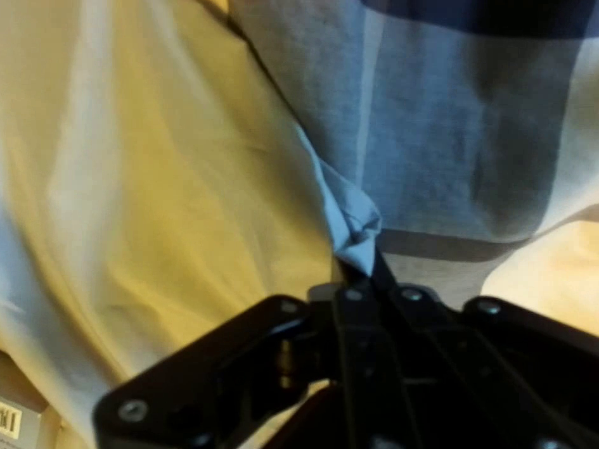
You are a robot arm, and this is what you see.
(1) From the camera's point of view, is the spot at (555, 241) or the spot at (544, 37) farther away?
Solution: the spot at (555, 241)
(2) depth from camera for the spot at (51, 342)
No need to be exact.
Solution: 27 cm
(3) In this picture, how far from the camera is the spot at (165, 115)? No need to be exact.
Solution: 22 cm
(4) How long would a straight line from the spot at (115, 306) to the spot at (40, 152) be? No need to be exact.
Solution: 9 cm
